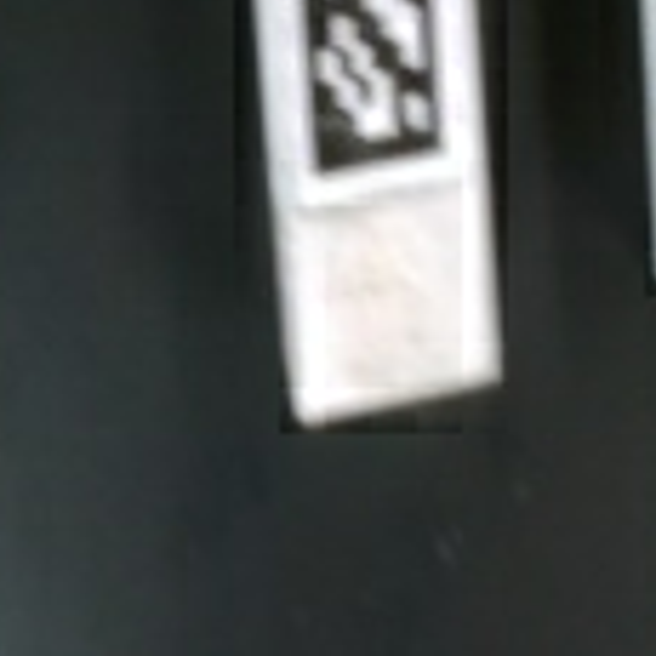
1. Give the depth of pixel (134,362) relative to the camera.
about 6.4 inches
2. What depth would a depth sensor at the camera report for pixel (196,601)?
about 6.5 inches
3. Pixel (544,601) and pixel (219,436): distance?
about 2.4 inches
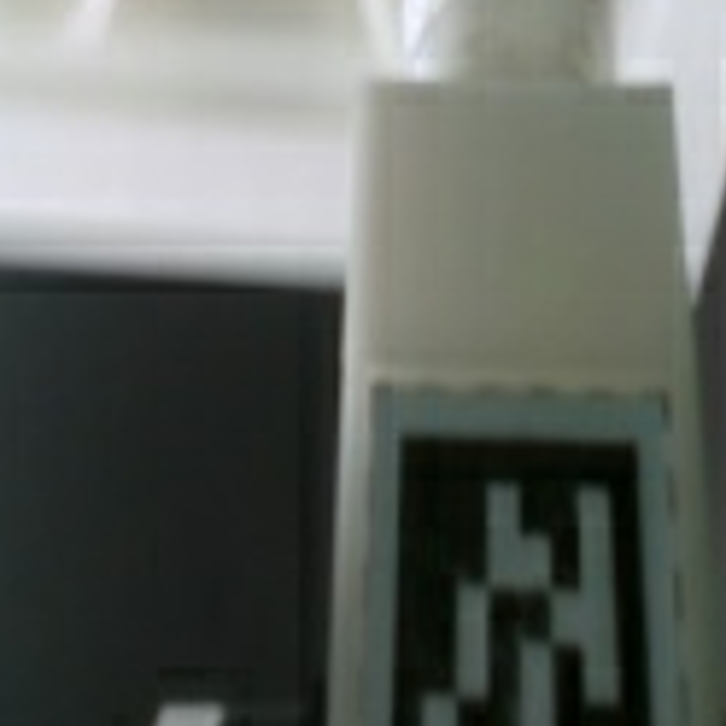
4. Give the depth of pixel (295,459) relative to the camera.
about 9.5 inches
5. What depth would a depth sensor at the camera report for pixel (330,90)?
about 6.5 inches
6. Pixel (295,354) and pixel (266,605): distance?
about 2.4 inches
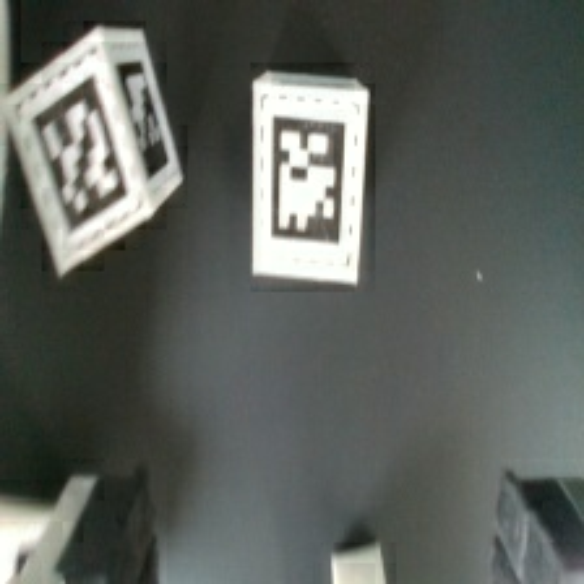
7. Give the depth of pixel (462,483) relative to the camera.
about 6.6 inches
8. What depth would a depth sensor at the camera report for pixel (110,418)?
about 6.5 inches
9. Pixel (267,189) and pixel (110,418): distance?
about 3.7 inches
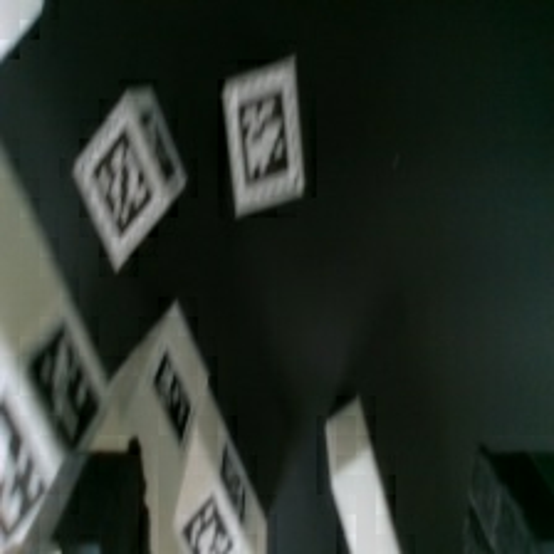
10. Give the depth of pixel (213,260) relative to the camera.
about 8.2 inches
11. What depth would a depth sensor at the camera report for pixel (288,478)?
about 9.0 inches
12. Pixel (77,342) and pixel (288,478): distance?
about 5.1 inches
